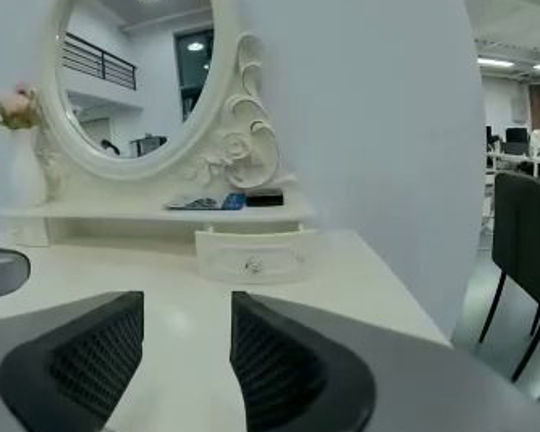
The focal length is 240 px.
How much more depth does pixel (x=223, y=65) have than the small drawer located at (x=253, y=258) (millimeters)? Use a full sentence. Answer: In this image, pixel (x=223, y=65) is behind the small drawer located at (x=253, y=258) by roughly 68 millimetres.
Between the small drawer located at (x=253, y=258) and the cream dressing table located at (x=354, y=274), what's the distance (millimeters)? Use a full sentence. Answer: In the real scene, the small drawer located at (x=253, y=258) and the cream dressing table located at (x=354, y=274) are separated by 159 millimetres, point to point.
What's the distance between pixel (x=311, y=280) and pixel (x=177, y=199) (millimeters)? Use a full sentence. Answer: The vector from pixel (x=311, y=280) to pixel (x=177, y=199) has a length of 280 millimetres.
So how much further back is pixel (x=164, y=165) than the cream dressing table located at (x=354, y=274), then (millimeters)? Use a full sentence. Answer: The extra depth of pixel (x=164, y=165) over the cream dressing table located at (x=354, y=274) is 78 millimetres.
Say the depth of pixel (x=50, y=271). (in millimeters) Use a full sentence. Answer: The distance from the camera to pixel (x=50, y=271) is 325 millimetres.
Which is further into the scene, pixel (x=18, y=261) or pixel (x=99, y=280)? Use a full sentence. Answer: In terms of distance to the camera, between pixel (x=18, y=261) and pixel (x=99, y=280) the larger belongs to pixel (x=99, y=280).
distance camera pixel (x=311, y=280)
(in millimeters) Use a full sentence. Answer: The z-distance from the camera to pixel (x=311, y=280) is 372 millimetres.
